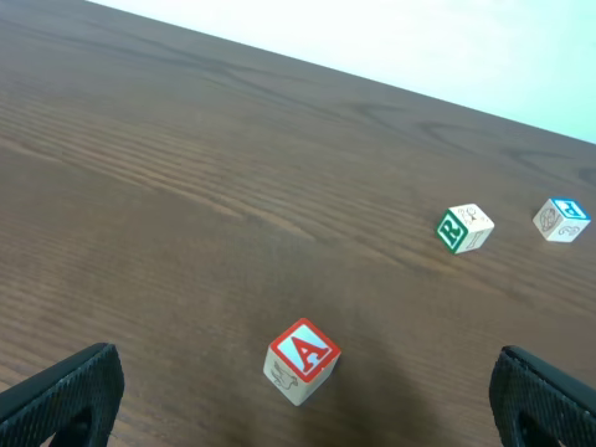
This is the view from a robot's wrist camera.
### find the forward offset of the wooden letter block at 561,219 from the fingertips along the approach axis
25.9 centimeters

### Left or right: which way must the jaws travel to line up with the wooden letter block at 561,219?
Right

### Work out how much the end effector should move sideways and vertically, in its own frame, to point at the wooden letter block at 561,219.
Right by 23.5 centimeters, down by 8.4 centimeters

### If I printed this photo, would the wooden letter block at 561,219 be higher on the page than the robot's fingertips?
Yes

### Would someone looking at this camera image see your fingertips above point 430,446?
Yes

